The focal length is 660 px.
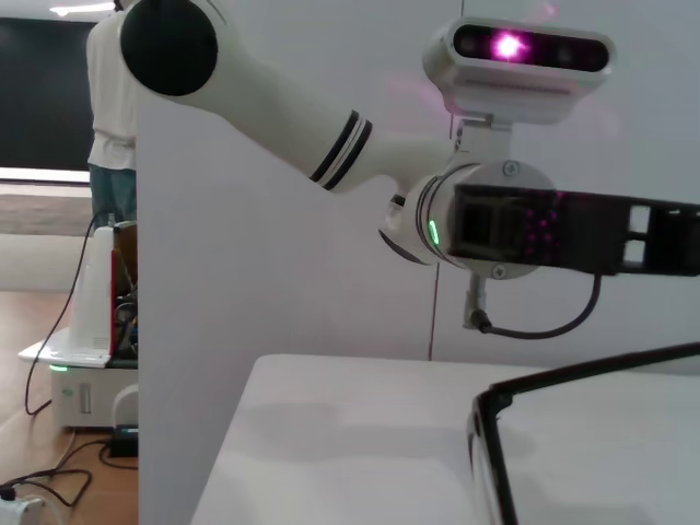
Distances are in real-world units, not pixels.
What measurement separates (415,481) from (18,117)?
7.302 feet

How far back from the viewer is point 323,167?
41.7cm

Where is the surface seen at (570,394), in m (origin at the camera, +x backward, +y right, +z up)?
(-0.727, 0.232, -0.142)

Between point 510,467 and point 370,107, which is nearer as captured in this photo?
point 510,467

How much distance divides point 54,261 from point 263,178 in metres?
1.739

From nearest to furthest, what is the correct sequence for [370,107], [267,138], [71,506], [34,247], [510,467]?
[267,138] < [510,467] < [370,107] < [71,506] < [34,247]

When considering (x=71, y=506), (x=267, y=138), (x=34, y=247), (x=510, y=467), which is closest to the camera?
(x=267, y=138)

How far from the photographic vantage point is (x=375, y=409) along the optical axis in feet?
2.106

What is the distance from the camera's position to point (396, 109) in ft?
2.434

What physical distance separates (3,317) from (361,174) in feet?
6.583

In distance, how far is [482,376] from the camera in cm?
75.9

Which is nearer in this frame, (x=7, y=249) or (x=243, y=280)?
(x=243, y=280)

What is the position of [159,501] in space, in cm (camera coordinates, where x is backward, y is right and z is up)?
(-84.1, -24.9, -29.9)

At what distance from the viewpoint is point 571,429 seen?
64.0cm

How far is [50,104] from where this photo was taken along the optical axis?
2.262 meters

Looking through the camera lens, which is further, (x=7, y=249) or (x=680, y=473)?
(x=7, y=249)

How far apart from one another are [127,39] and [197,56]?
0.118ft

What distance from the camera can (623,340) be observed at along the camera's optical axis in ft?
2.631

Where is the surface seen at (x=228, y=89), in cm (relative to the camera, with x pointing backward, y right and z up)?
(-37.6, -7.3, 9.9)

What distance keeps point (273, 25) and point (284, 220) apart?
0.213 meters

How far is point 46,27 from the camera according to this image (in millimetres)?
2207

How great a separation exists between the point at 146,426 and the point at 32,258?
1.654 meters

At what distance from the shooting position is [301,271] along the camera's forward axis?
780 mm
